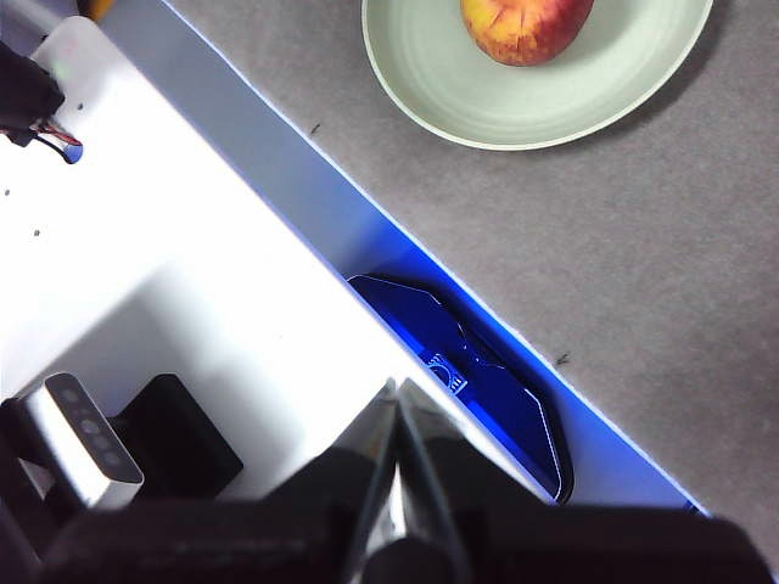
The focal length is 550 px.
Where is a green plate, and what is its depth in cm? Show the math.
Pixel: (463, 93)
Opposite edges: (376, 74), (671, 74)
Size in pixels = 671 − 376 = 295 px
Physical size ≈ 16.7 cm
Depth = focal length × physical size ÷ size in pixels = 550 × 16.7 ÷ 295 = 31.1 cm
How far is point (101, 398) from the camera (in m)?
0.392
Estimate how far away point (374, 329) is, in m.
0.341
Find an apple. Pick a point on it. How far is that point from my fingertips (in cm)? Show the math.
Where the fingertips would meet: at (398, 396), depth ≈ 13.4 cm
Apple: at (526, 26), depth ≈ 29.0 cm
Forward = object depth − fingertip depth = 29.0 − 13.4 = 15.6 cm
Right of the fingertips ≈ 6.7 cm
Down from the fingertips ≈ -16.5 cm
Straight-line distance = √(forward² + right² + down²) = √(15.6² + 6.7² + (-16.5)²) = 23.7 cm
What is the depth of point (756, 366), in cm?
28.1
